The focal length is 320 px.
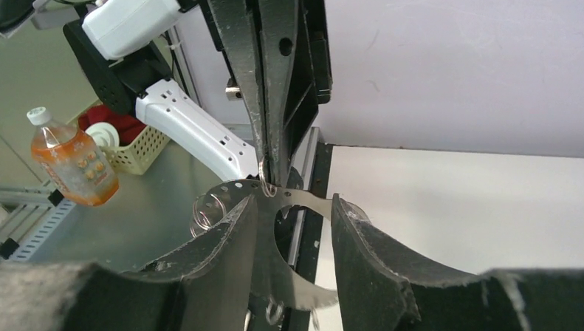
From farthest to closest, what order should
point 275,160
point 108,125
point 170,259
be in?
point 108,125 → point 275,160 → point 170,259

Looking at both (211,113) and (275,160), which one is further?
(211,113)

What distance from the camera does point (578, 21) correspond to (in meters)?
0.526

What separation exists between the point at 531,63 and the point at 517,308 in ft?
2.383

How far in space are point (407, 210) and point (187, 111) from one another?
15.95 inches

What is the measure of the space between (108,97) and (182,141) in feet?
0.380

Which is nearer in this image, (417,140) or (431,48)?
(431,48)

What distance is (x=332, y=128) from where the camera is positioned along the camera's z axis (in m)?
0.762

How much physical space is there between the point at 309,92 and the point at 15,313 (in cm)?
19.6

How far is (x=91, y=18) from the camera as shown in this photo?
370 mm

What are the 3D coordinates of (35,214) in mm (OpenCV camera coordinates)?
(-511, 98, 633)

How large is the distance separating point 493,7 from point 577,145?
38.5cm

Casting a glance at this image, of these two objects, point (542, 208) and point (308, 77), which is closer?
point (308, 77)

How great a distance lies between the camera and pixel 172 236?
567 millimetres

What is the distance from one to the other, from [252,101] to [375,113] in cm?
57.8

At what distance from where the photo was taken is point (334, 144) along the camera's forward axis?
72.6 centimetres

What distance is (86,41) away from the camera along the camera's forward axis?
389mm

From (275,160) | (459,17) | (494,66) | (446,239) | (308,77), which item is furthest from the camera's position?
(494,66)

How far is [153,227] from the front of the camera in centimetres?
58.4

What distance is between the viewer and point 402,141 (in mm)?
750

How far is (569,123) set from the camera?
2.120ft

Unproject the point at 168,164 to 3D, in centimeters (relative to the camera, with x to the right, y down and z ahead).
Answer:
(-27.6, -0.2, 71.6)

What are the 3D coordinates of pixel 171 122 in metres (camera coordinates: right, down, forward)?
(-0.166, -0.060, 0.441)
